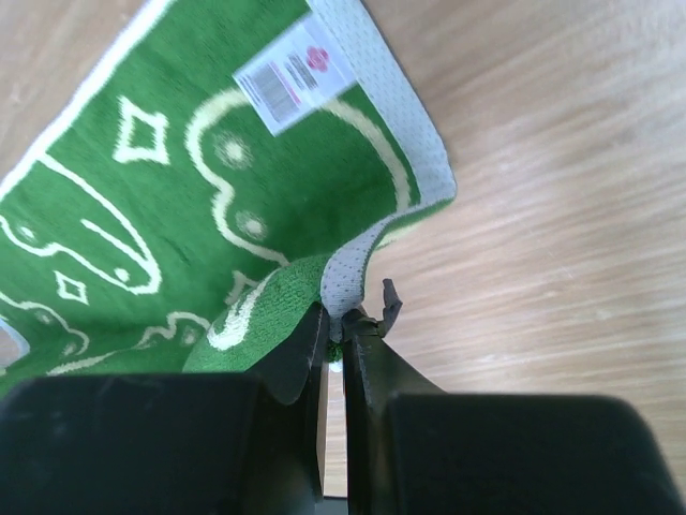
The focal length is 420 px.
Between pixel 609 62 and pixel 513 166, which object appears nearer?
pixel 609 62

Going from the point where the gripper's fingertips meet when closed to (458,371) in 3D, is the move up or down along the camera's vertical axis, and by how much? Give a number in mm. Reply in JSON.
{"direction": "down", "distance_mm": 55}

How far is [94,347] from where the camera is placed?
0.366m

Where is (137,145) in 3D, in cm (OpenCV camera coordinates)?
(-11.6, -6.2, 23.3)

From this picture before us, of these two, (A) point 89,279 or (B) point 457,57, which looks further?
(A) point 89,279

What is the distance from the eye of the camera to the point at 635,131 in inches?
6.03

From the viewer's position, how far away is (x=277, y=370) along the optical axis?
84 millimetres

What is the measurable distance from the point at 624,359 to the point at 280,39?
0.758 feet

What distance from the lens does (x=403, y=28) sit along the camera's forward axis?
0.513 feet

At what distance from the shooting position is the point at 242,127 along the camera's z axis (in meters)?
0.205

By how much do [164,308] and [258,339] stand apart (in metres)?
0.187

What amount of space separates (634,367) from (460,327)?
0.298 feet

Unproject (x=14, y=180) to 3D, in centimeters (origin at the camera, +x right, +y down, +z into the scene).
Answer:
(-23.0, -5.3, 28.9)

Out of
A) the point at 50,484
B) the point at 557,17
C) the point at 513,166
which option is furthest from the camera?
the point at 513,166

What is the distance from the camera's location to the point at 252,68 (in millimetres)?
185

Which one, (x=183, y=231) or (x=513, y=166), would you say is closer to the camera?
(x=513, y=166)

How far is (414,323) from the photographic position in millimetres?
252

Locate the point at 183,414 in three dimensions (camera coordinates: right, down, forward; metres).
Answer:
(-0.013, 0.012, 0.033)

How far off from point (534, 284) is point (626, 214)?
5.3cm

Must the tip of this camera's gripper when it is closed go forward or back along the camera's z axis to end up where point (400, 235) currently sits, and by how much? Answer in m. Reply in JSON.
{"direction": "forward", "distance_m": 0.063}

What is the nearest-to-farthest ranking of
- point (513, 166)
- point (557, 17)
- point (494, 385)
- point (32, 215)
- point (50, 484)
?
point (50, 484), point (557, 17), point (513, 166), point (494, 385), point (32, 215)

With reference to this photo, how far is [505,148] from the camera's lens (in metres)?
0.172

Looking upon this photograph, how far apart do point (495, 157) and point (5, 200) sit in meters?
0.339

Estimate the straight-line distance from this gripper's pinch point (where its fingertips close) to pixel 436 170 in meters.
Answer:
0.081

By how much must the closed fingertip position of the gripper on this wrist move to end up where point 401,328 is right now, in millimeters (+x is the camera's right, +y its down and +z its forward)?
(38, 26, 109)

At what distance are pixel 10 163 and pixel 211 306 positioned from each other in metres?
0.164

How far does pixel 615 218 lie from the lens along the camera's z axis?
0.175m
